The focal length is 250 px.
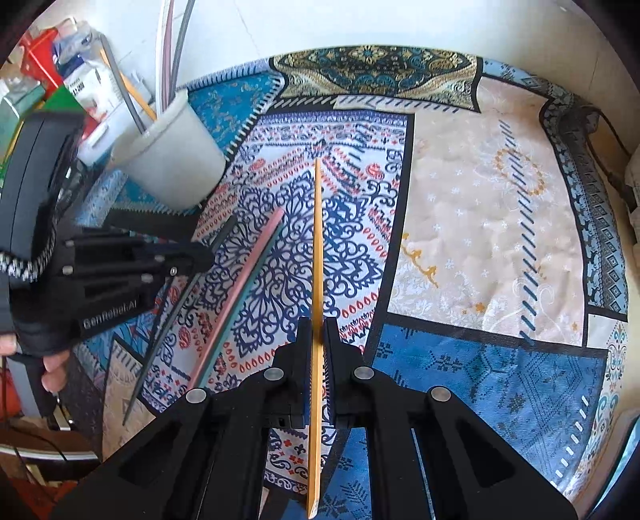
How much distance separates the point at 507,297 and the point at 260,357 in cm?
16.8

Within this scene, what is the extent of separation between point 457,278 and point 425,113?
6.73 inches

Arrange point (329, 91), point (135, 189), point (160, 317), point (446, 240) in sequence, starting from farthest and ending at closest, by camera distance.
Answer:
point (135, 189) → point (329, 91) → point (160, 317) → point (446, 240)

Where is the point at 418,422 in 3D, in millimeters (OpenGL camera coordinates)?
(34, -50, -62)

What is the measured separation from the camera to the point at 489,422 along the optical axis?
9.8 centimetres

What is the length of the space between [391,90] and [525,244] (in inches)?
8.50

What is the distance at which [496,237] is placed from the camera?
0.138 m

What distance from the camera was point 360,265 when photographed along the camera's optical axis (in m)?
0.158

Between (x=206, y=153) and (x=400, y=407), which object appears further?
(x=206, y=153)

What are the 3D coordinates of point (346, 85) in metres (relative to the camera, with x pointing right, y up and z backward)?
(0.041, 0.218, -0.242)

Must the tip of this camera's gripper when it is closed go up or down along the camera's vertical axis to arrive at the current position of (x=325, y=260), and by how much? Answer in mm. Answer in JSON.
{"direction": "up", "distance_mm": 39}

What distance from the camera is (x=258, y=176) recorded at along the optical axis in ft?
0.698

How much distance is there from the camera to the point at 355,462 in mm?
112

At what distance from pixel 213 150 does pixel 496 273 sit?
257 mm

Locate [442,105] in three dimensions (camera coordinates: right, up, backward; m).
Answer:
(0.137, 0.169, -0.196)

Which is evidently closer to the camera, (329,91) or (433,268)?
(433,268)

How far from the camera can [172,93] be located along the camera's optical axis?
157 millimetres

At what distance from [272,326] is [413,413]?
0.112 m

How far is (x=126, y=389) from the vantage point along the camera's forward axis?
16.7 cm

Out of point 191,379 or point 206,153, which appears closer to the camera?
point 191,379

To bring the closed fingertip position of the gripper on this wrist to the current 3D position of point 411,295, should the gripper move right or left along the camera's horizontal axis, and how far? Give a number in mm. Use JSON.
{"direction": "right", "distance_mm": 59}

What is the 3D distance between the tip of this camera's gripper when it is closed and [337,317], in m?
0.025

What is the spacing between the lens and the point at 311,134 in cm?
21.8

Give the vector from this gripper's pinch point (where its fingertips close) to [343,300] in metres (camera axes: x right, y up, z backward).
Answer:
(0.018, 0.014, -0.023)

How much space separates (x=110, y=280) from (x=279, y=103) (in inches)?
10.62

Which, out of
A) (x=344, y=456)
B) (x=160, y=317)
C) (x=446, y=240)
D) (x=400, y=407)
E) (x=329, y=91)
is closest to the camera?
(x=400, y=407)

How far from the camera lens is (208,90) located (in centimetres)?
31.0
